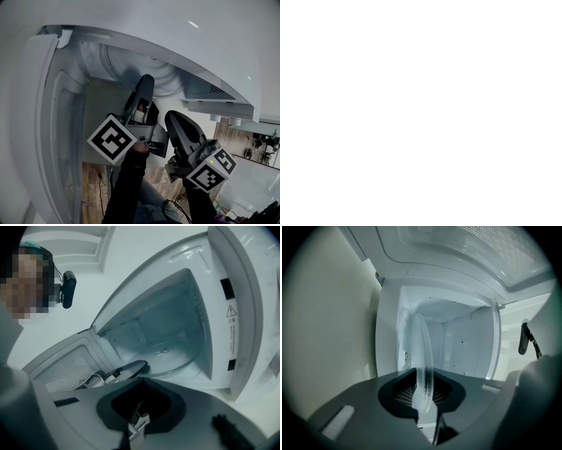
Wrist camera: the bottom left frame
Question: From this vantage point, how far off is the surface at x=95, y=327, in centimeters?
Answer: 21.4 centimeters

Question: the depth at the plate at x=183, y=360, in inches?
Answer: 7.2 inches

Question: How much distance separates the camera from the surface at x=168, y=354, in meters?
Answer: 0.248 meters

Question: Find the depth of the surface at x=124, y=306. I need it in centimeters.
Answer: 11.9 centimeters

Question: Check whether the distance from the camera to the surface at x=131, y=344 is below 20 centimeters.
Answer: No

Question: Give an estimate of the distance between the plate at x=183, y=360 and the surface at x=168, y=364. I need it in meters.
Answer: 0.043 meters

